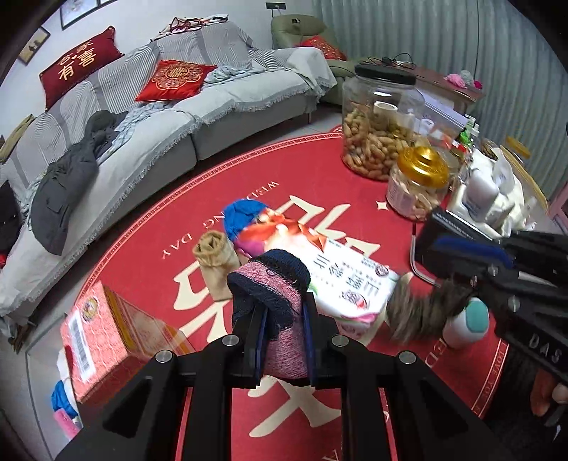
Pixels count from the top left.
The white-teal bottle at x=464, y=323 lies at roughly 16.8 cm from the camera.
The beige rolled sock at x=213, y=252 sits 24.0 cm from the camera.
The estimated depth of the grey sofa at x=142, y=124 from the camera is 77.4 cm.
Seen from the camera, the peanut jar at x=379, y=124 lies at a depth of 32.3 cm.
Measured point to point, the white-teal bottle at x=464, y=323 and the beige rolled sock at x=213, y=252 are 29.9 cm apart.
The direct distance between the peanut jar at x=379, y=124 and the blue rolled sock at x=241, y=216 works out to 28.8 cm.
